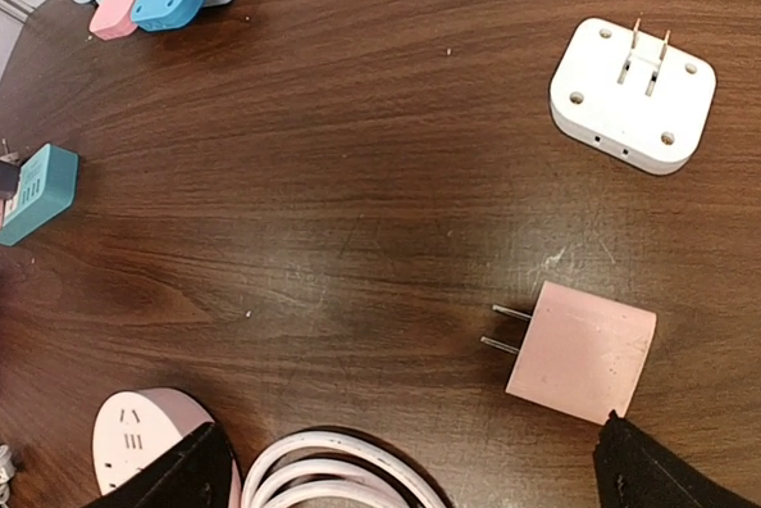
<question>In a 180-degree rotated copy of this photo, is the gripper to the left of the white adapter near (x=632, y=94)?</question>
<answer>no</answer>
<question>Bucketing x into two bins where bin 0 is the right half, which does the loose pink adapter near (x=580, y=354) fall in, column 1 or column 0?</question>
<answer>column 0</answer>
